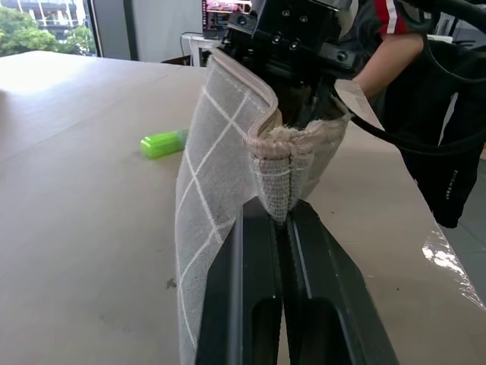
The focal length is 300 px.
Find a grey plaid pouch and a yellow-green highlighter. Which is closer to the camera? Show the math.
Grey plaid pouch: at (221, 182), depth: about 12.8 cm
Yellow-green highlighter: at (163, 143), depth: about 30.4 cm
Comparison: 12.8 < 30.4
Answer: grey plaid pouch
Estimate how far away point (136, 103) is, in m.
0.43
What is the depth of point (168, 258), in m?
0.19
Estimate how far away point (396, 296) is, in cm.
17.3
